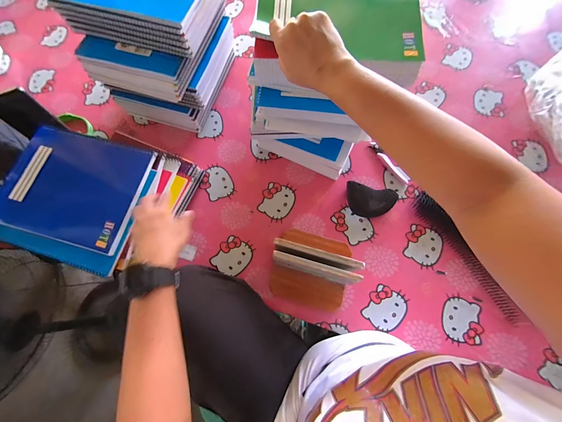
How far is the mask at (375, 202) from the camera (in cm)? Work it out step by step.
Endpoints: (346, 188), (398, 200)
Physical span ≈ 11.3 cm
Span in pixels = √((398 − 346)² + (200 − 188)²) = 53 px
Focal length ≈ 250 px
Depth = focal length × physical span / span in pixels = 250 × 11.3 / 53 = 53.3 cm
